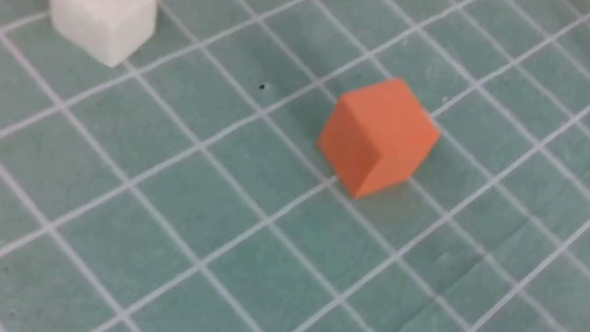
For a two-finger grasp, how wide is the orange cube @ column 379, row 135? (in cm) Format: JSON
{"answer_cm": 5.0}

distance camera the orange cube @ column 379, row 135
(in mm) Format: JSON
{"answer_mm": 324}

